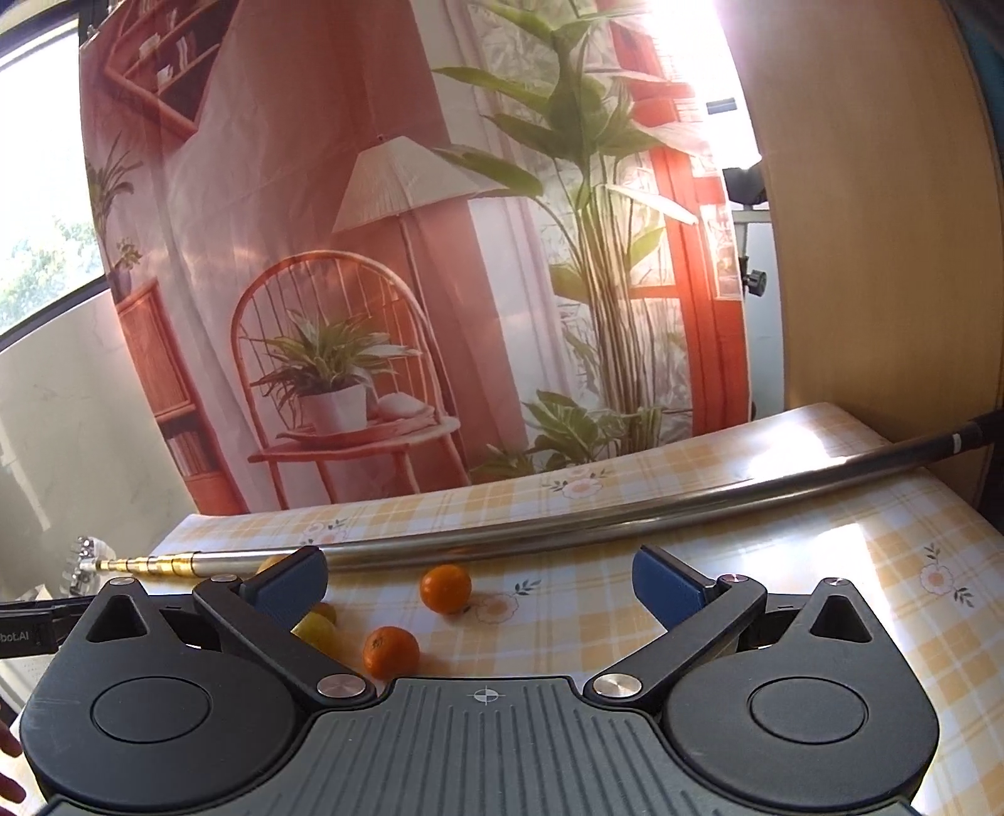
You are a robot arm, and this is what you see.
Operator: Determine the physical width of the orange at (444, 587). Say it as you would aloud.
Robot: four centimetres
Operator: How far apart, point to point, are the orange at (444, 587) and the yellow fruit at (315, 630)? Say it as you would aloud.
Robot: ten centimetres
